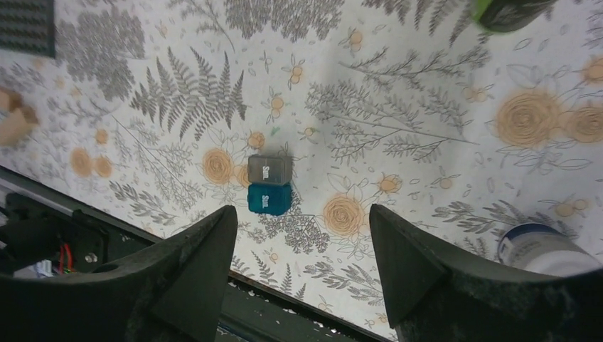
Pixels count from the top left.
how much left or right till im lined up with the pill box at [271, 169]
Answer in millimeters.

31 millimeters to the left

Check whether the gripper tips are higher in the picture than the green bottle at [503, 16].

no

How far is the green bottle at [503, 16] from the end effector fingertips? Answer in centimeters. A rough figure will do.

19 centimeters

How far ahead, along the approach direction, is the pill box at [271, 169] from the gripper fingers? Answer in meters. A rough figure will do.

0.11 meters

